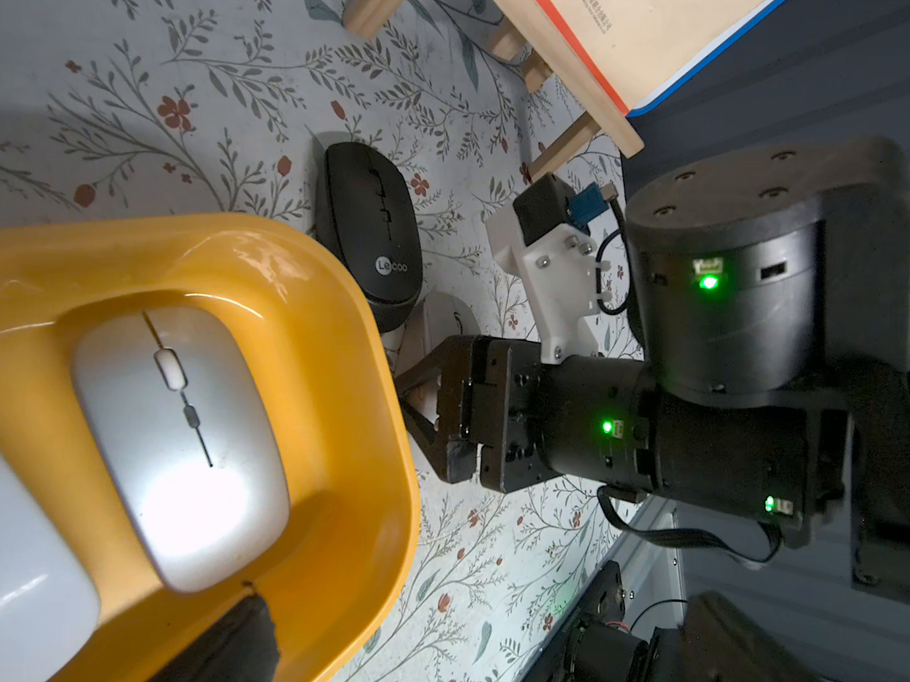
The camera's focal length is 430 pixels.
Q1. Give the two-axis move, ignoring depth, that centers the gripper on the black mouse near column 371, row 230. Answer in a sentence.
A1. For a straight-on approach to the black mouse near column 371, row 230, shift the end effector 5.4 centimeters to the left and 4.7 centimeters up.

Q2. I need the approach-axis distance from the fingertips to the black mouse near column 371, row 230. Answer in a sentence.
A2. In the gripper's forward direction, the gap from the tips to the black mouse near column 371, row 230 measures 17.1 centimeters.

